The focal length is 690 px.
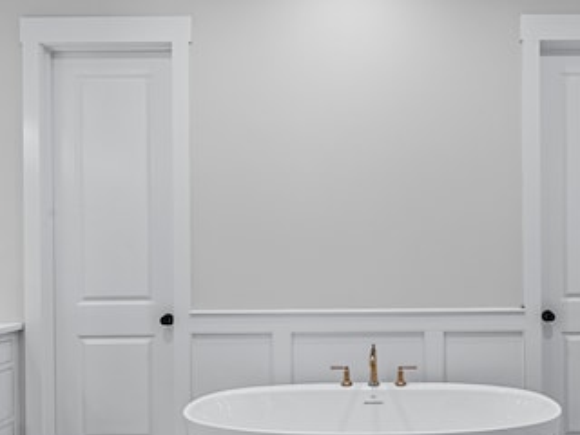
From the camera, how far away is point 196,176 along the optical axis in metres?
3.54

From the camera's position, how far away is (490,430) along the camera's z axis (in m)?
2.34

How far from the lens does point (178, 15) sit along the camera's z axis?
11.8ft

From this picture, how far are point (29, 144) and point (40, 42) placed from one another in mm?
511

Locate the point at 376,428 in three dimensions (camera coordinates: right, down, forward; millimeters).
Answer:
(394, 969, 3092)

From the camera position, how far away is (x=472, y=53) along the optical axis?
11.2 feet

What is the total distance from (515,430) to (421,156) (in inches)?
59.8

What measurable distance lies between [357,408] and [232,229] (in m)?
1.08

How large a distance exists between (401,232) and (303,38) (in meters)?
1.09

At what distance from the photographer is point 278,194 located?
138 inches

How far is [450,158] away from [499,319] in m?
0.84

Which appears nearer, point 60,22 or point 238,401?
point 238,401

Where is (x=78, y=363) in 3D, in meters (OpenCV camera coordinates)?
(-1.07, 0.75, 3.67)

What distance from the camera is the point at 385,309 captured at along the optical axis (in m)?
3.40

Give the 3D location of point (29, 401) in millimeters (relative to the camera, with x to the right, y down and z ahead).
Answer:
(-1282, 922, 3582)

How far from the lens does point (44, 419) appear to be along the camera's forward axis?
360cm

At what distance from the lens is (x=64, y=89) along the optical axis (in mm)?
3770

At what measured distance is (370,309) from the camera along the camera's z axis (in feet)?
11.2

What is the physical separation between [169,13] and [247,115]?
641 mm
